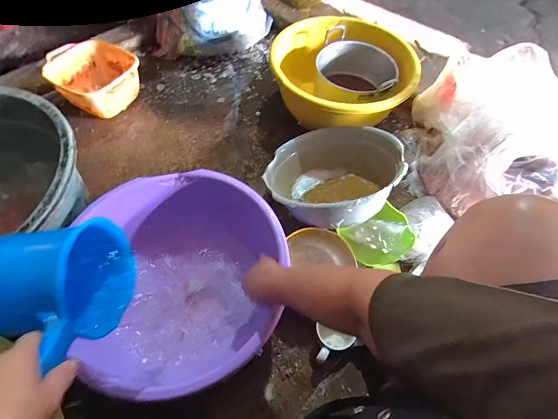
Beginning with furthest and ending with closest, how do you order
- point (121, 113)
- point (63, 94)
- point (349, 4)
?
point (349, 4) → point (121, 113) → point (63, 94)

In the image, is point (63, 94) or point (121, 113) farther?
point (121, 113)

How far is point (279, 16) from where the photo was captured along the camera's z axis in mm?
1226

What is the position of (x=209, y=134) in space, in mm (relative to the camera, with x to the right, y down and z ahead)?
(-217, -236, 982)

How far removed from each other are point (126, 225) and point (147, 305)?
18.4 centimetres

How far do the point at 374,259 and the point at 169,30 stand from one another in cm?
99.9

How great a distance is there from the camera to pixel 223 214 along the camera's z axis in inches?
27.60

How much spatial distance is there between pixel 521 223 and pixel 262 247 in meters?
0.434

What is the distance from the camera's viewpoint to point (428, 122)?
0.917 m

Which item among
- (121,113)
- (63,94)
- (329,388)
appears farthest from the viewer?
(121,113)

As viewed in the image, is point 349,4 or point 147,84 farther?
point 349,4

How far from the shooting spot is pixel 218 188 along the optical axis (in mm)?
689

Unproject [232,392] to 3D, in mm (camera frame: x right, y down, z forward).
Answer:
(-95, 374, 638)

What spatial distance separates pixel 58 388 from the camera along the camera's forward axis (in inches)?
10.01

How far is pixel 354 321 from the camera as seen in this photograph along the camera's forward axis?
0.351 meters

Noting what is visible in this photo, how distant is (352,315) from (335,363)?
372 mm

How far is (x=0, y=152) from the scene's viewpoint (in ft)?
2.514

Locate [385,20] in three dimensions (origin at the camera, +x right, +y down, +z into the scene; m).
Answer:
(0.469, -0.833, 1.380)

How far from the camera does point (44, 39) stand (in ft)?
4.131

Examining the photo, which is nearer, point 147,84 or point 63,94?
point 63,94

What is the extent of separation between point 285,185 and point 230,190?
0.715 ft

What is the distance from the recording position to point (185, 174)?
698 mm

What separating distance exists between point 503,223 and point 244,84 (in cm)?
93.9
